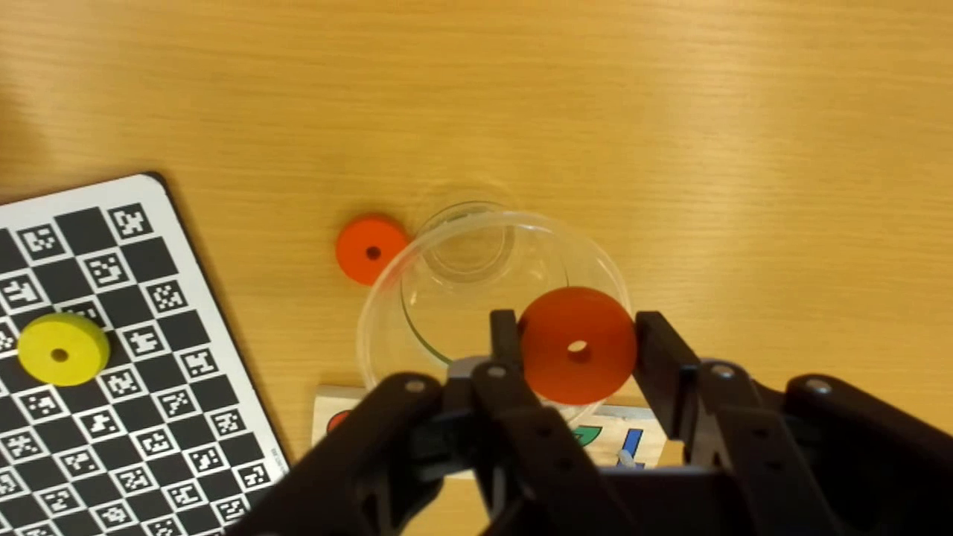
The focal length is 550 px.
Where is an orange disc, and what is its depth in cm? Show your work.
Location: (577, 330)
Edge pixels: (570, 287), (586, 404)
Span in the image = √((586 - 570)² + (404 - 287)²) = 118 px
Physical span ≈ 3.6 cm
Depth = focal length × physical span / span in the image = 550 × 3.6 / 118 = 16.8 cm
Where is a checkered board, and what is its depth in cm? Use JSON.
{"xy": [140, 452], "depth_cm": 30.0}
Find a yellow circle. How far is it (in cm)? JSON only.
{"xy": [64, 345], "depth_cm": 26.0}
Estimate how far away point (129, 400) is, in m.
0.288
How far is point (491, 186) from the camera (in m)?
0.277
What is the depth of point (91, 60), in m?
0.235
